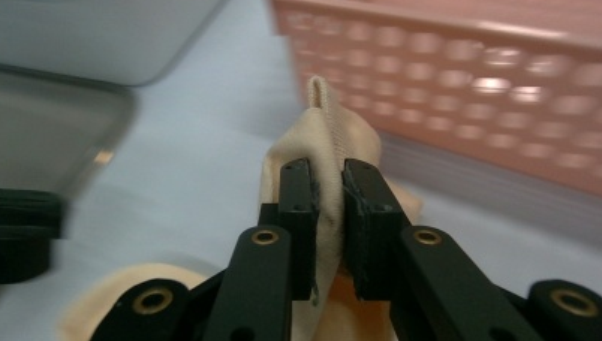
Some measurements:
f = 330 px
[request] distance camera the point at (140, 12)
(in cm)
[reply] Somewhere near 22.3 cm.
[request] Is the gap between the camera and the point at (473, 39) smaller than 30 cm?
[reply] Yes.
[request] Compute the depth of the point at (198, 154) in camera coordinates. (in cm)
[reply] Somewhere near 20.5 cm.
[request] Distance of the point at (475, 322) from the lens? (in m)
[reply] It's 0.046 m away.
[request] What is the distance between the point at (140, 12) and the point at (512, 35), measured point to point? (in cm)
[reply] approx 22.5 cm
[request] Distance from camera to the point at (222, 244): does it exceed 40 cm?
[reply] No.
